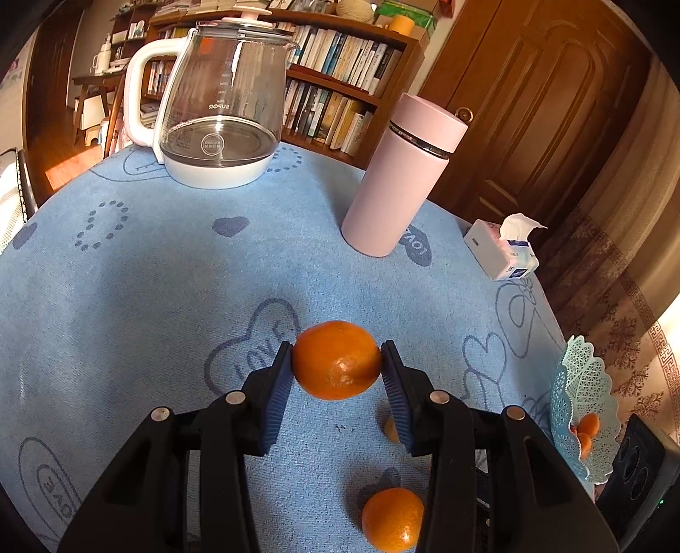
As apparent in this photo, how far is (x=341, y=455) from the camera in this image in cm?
13.8

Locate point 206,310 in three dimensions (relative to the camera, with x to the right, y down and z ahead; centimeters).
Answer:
(-9.2, 2.1, 16.6)

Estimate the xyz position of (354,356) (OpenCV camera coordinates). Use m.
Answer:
(0.007, 0.032, 0.108)

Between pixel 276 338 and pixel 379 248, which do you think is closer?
pixel 276 338

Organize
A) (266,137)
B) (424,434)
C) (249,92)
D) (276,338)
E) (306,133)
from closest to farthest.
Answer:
(424,434) < (276,338) < (249,92) < (266,137) < (306,133)

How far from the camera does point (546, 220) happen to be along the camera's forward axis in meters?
0.873

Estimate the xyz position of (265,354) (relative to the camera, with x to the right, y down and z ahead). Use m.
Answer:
(-0.048, 0.049, 0.164)

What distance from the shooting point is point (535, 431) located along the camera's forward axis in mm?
52

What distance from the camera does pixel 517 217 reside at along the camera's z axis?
0.989 feet

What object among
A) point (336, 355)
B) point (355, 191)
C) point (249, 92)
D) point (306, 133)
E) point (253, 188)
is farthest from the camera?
point (306, 133)

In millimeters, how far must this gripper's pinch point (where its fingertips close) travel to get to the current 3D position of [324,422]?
59

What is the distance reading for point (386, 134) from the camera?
199 mm

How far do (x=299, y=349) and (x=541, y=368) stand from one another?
33.5cm

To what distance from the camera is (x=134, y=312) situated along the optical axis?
0.140m

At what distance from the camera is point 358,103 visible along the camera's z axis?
0.784 m

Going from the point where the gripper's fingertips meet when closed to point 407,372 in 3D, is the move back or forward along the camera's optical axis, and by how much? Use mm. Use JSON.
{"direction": "back", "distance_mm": 35}

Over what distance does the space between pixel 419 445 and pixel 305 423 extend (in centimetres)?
10.0

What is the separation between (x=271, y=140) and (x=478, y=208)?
40.39 inches

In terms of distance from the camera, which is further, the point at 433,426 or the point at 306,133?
the point at 306,133

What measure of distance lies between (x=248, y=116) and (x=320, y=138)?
0.823 m

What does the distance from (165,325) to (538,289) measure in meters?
0.561

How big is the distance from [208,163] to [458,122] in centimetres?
23.6

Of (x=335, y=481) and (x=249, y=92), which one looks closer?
(x=335, y=481)

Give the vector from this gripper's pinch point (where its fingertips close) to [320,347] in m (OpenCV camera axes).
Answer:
(-0.007, -0.006, -0.022)

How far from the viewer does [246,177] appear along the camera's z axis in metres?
0.266

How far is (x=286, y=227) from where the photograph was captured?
25.0cm

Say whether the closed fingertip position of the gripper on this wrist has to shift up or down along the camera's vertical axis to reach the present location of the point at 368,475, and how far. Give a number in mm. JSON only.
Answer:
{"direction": "down", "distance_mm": 90}
